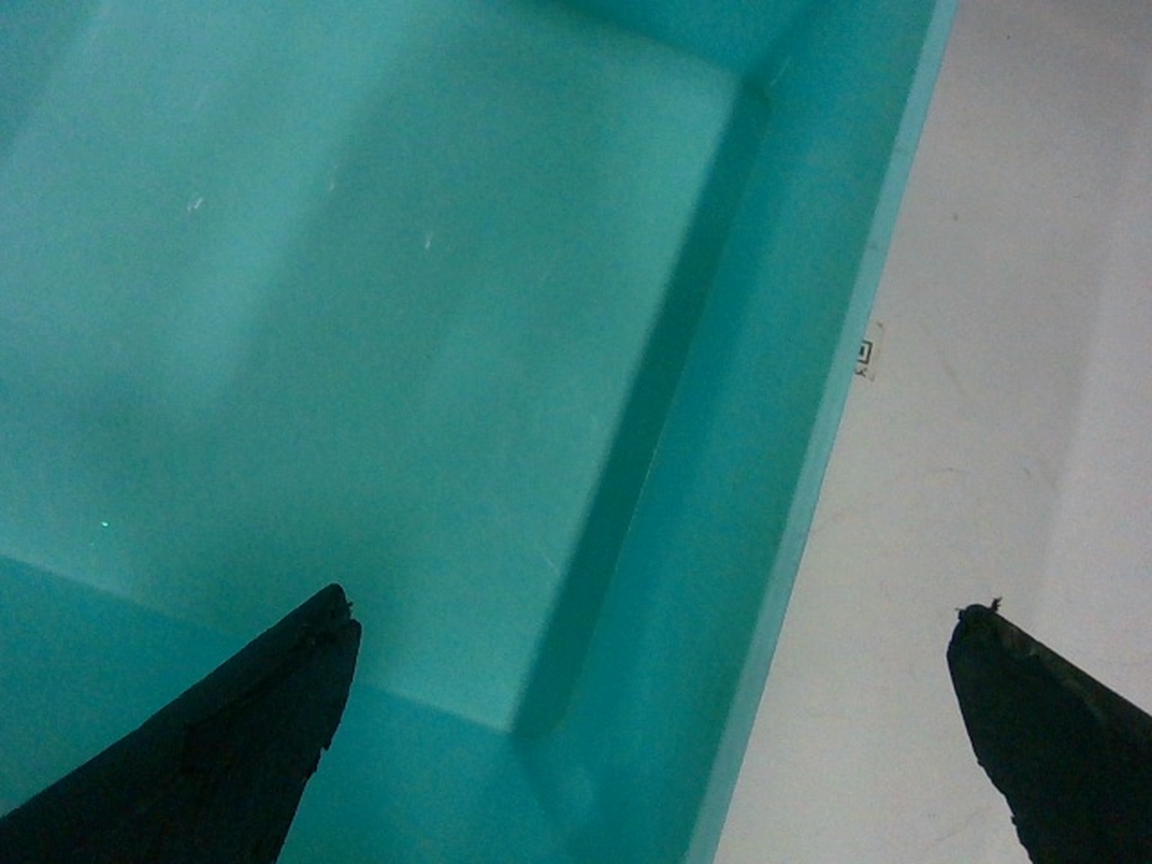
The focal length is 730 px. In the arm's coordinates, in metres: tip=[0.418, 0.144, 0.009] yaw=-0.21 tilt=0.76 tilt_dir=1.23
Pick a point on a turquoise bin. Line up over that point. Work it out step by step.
Turquoise bin: pixel (454, 310)
Where the gripper would land: (574, 609)
Gap right in the image: about -0.038 m
Gap up in the image: about 0.088 m
Image right, in the arm's axes = (cos(yaw), sin(yaw)) = (cos(-0.21), sin(-0.21)) = (0.978, -0.208)
Image up, in the arm's axes = (-sin(yaw), cos(yaw)) = (0.208, 0.978)
Move = gap right * image right + gap up * image up = -0.038 * (0.978, -0.208) + 0.088 * (0.208, 0.978) = (-0.019, 0.094) m
Target = tip + move = (0.418, 0.144) + (-0.019, 0.094) = (0.399, 0.238) m
Distance to move = sqrt((-0.019)^2 + 0.094^2) = 0.096 m
Already lined up (within 0.02 m)? 0.096 >= 0.02, so no
